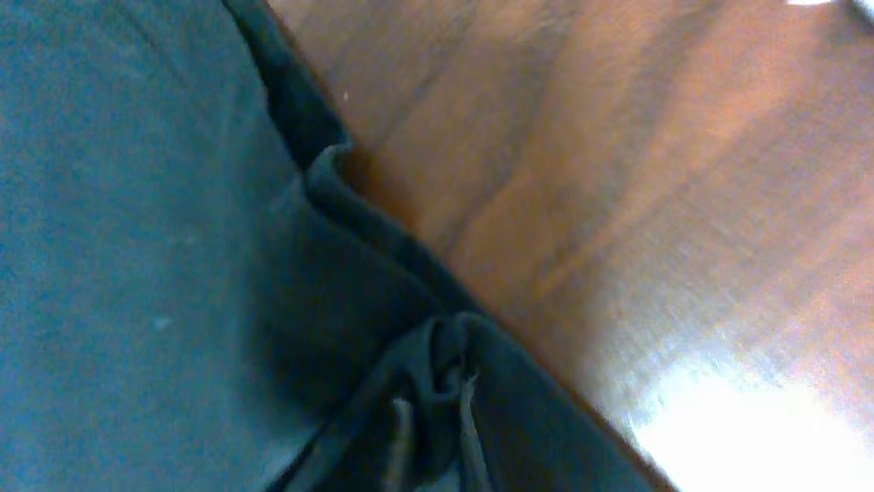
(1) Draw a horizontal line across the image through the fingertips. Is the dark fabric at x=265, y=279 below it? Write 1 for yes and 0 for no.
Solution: 0
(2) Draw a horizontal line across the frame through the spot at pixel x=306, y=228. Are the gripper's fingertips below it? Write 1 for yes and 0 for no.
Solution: 1
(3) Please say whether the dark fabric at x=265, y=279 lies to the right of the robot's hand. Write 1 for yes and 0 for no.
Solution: 0
